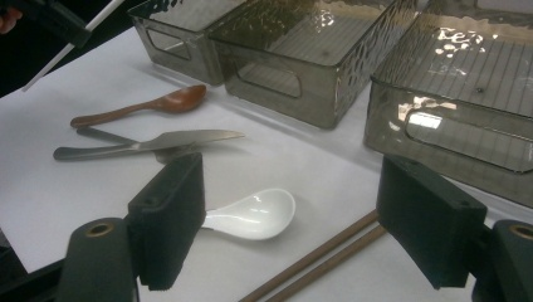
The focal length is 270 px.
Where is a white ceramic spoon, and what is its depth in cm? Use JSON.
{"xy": [255, 214], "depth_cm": 23.3}
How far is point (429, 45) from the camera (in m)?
0.351
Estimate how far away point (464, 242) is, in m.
0.067
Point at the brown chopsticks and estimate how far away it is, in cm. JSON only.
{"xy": [329, 262], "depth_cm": 19.7}
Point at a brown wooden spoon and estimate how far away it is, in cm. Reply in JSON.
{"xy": [143, 106], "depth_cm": 34.2}
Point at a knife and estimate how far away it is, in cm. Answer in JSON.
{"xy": [156, 144], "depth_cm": 29.3}
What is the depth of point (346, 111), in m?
0.292
